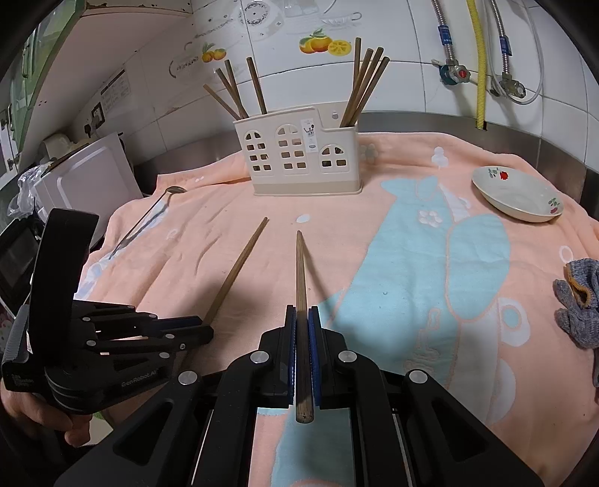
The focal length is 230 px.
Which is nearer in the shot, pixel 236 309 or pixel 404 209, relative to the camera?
pixel 236 309

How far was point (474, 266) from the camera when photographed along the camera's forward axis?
18.6 cm

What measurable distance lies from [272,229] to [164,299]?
166mm

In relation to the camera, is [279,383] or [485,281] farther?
[485,281]

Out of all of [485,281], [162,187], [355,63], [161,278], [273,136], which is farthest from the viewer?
[162,187]

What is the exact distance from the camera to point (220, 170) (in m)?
0.480

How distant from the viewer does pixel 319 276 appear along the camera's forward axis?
22.3cm

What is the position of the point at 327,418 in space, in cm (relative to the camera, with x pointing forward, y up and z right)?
(12.0, -10.5, 1.9)

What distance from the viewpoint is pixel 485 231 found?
8.65 inches

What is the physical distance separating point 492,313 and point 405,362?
3.79 inches

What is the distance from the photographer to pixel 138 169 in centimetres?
56.6

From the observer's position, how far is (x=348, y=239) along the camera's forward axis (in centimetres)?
26.0

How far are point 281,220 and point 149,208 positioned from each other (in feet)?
1.148

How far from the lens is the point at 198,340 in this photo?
0.550 ft

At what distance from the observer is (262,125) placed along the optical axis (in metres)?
0.307

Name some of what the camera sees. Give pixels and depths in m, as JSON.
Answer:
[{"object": "tiled wall", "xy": [404, 75], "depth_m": 0.303}]

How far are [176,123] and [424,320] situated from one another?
663mm

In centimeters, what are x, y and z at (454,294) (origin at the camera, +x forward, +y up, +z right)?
(17.0, -3.5, 13.9)
